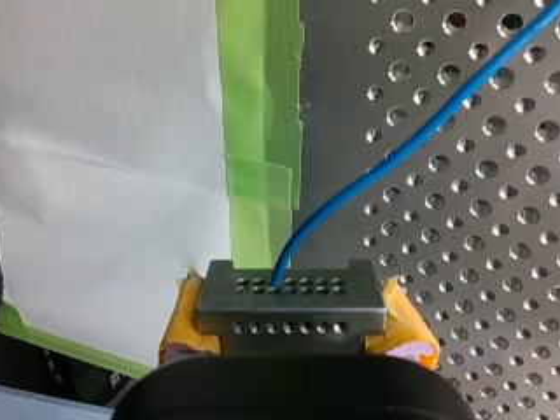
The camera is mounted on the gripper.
- Which is closer to where the photo was taken from, the point at (198, 77) or the point at (32, 261)?
- the point at (198, 77)
- Please estimate how far the point at (308, 266) lies from the point at (291, 179).
- about 58 millimetres
- How far is the point at (291, 179) from me, looking through this camera?
- about 278 millimetres
- What's the 3D distance the point at (32, 261) to the point at (487, 298)?
- about 362 millimetres
- Camera-to-point at (487, 298) range?
- about 270 millimetres
